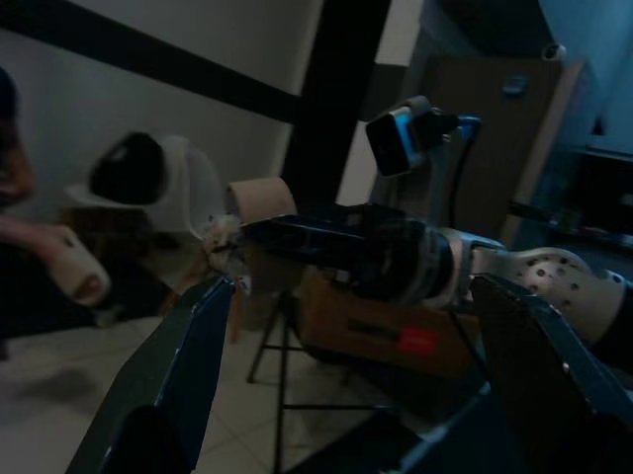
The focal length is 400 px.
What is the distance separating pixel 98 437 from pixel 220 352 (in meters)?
0.035

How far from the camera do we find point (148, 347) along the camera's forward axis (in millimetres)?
76

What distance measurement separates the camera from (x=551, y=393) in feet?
0.239

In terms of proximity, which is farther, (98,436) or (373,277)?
(373,277)

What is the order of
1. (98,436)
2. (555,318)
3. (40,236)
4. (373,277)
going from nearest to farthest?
(98,436), (555,318), (373,277), (40,236)

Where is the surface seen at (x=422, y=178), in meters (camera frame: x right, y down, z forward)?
(0.070, -0.040, 0.285)

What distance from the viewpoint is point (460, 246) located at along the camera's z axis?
0.279m

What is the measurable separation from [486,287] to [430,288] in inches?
6.59

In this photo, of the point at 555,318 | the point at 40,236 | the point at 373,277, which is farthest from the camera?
the point at 40,236

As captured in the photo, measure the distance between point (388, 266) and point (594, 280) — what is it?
0.145m

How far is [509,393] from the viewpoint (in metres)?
0.085

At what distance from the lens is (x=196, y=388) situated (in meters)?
0.079

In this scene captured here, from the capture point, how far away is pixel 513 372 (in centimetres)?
8.4

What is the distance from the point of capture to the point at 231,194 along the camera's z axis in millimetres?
260

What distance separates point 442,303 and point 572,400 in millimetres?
217

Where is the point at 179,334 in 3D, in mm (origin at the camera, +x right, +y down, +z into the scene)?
(-28, 20, 78)

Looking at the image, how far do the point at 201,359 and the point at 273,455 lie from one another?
1098mm

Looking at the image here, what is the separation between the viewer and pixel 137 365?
0.072 m

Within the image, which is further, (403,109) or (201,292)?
(403,109)

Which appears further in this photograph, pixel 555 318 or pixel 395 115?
pixel 395 115

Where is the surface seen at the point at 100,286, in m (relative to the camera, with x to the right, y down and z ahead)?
(-0.524, 0.124, 0.931)

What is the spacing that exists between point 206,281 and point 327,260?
151 millimetres

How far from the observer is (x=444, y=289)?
274mm
